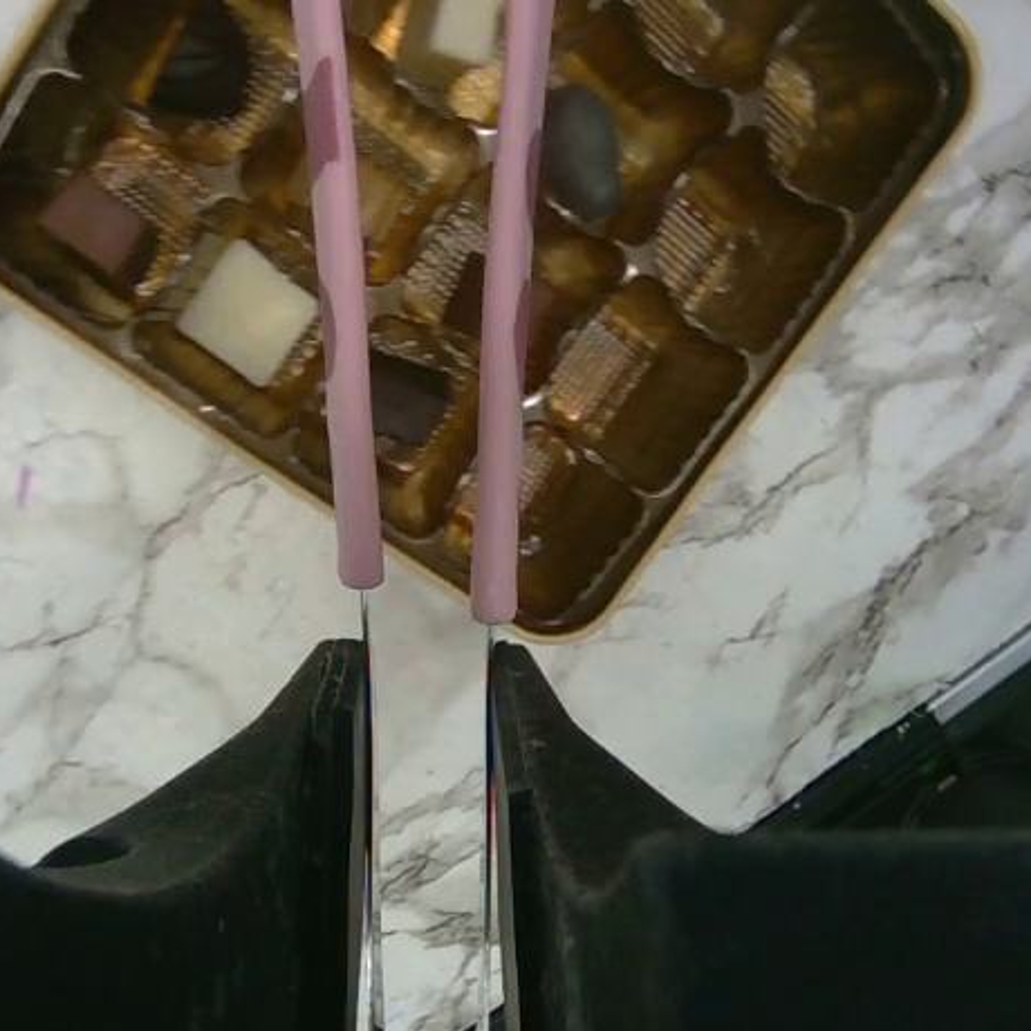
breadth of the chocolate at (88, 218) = 16 mm
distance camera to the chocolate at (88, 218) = 220 mm
